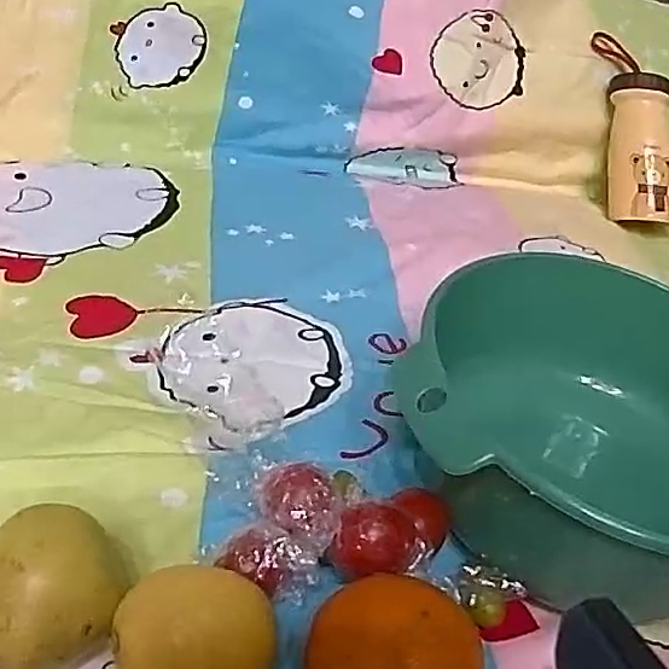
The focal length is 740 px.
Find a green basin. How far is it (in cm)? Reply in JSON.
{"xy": [618, 446], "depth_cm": 37.9}
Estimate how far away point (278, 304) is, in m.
0.44
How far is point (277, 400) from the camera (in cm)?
38.0
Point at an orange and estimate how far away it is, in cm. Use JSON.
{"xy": [390, 647], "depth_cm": 23.1}
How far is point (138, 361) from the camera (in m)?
0.39
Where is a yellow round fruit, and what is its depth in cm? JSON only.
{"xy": [196, 626], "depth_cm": 23.4}
